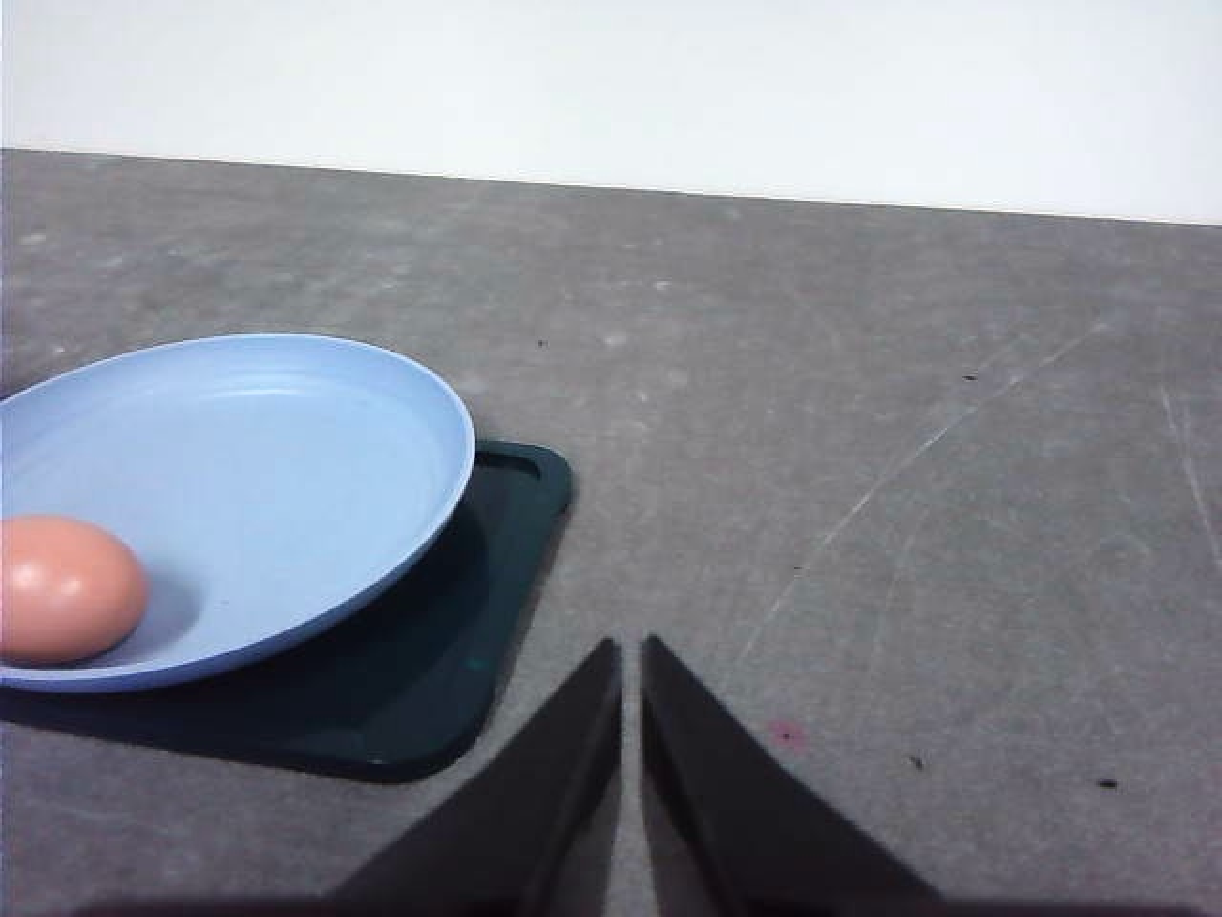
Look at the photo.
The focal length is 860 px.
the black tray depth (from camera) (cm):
26.4
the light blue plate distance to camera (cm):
33.9
